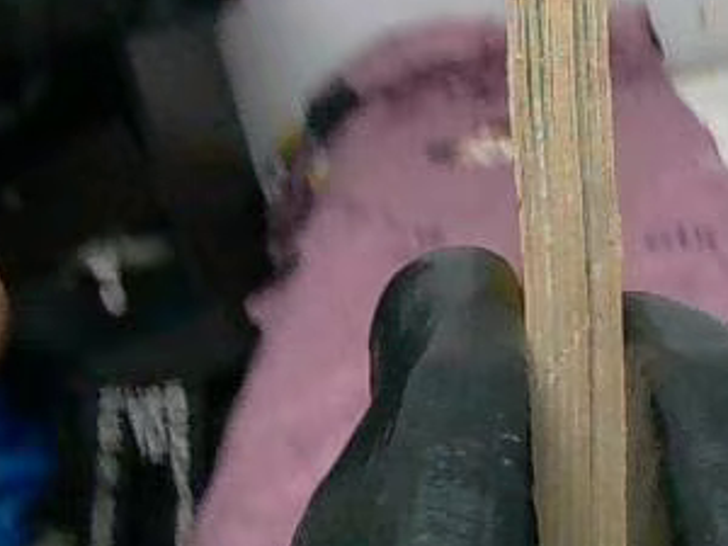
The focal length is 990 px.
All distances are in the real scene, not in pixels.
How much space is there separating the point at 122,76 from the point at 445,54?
0.449 metres

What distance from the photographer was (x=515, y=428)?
0.068 meters

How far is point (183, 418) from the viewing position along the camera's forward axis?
1.071 metres

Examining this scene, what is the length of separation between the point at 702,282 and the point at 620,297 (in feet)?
2.146

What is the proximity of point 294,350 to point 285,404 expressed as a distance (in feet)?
0.304

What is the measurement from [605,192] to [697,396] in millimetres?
20

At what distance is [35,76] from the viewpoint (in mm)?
1005

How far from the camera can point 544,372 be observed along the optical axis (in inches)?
3.05

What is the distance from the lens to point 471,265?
0.090m

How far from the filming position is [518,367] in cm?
7.4

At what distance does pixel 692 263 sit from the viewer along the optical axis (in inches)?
28.59

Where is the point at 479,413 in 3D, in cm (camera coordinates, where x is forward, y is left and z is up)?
(6.8, -0.8, -1.0)

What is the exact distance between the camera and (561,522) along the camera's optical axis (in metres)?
0.075

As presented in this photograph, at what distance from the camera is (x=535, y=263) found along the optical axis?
0.081 m

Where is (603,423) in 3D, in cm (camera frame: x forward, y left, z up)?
(7.6, -1.9, -1.2)

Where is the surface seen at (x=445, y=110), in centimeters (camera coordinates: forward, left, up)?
(127.8, -10.6, 21.2)

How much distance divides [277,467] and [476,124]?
0.696m
